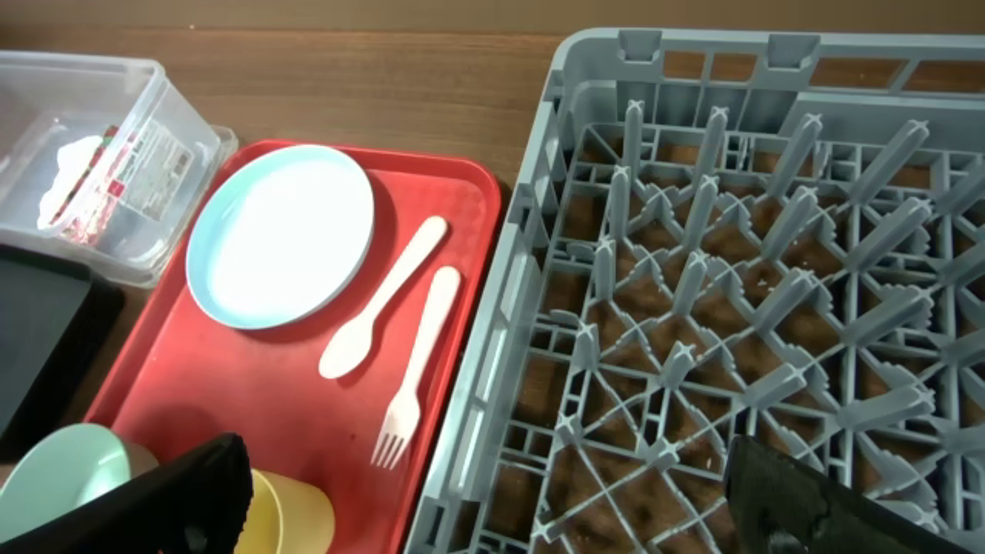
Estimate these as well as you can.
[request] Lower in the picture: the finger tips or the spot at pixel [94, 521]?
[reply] The spot at pixel [94, 521]
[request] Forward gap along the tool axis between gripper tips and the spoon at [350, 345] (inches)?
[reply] 10.1 in
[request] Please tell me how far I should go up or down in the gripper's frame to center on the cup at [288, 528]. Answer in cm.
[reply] Down by 17.8 cm
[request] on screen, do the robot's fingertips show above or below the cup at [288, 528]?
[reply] Above
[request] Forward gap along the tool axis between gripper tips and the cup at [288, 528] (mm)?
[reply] 125 mm
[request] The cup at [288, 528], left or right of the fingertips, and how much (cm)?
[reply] Left by 11.4 cm
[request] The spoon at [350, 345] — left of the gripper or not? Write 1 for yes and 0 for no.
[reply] 1
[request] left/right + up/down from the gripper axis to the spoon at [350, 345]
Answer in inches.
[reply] Left by 4.3 in, down by 5.4 in
